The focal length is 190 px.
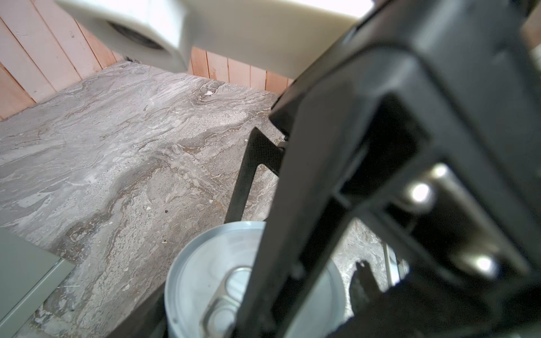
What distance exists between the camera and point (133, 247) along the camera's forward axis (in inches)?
9.34

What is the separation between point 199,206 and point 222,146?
12.6 centimetres

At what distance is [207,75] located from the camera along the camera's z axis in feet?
1.992

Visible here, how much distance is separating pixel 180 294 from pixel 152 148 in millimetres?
333

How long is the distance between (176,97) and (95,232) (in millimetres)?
322

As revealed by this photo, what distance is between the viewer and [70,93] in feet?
1.440

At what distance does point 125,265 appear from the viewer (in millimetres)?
224

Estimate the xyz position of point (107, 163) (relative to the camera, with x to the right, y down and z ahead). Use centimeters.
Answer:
(-26.4, -1.7, 31.7)

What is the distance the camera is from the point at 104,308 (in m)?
0.198

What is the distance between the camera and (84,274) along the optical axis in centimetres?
21.5

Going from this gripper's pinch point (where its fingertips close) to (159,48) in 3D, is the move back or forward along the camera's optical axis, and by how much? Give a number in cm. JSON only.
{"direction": "back", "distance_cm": 3.1}

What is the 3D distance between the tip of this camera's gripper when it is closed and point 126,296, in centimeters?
20.0

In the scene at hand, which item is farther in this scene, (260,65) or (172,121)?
(172,121)

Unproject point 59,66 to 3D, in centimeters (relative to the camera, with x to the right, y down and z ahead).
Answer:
(-50.3, -24.7, 46.3)

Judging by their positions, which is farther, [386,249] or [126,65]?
[126,65]

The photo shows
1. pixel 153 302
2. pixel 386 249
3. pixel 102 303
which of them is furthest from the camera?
pixel 386 249

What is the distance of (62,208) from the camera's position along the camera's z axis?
262mm

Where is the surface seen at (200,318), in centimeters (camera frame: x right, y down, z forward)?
(-2.3, 4.9, 6.8)

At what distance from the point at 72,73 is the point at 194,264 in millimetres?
680

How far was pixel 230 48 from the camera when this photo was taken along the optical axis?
2.93 inches

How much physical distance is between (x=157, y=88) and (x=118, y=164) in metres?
0.246

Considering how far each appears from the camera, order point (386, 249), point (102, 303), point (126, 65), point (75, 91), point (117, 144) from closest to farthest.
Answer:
point (102, 303) < point (386, 249) < point (117, 144) < point (75, 91) < point (126, 65)

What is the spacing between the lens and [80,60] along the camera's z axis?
1.640ft

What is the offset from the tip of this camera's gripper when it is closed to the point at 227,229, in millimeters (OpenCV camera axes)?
(-21, -21, 16)

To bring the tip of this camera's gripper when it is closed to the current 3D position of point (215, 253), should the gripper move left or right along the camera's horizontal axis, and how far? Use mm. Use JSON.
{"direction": "left", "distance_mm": 24}

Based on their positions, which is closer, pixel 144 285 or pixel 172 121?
pixel 144 285

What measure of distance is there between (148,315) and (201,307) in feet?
0.059
